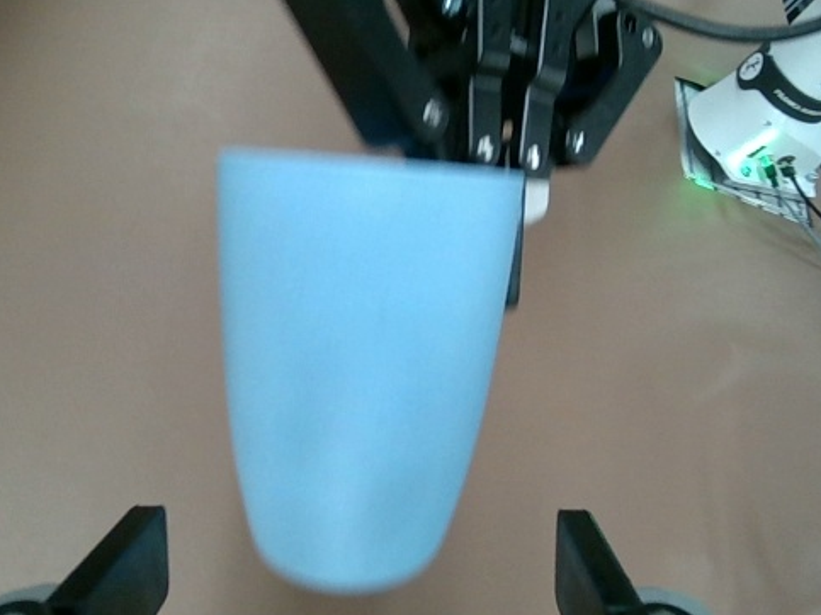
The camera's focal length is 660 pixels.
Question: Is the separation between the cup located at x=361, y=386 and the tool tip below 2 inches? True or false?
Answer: True

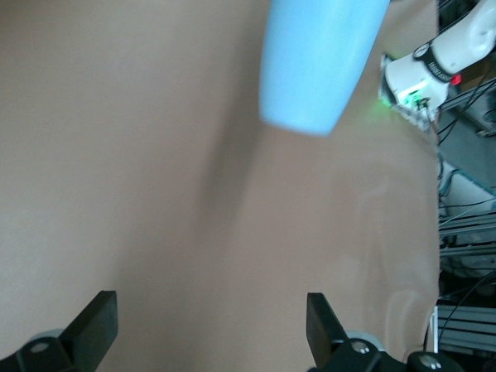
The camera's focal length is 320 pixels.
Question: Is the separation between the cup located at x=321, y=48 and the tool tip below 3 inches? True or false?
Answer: False

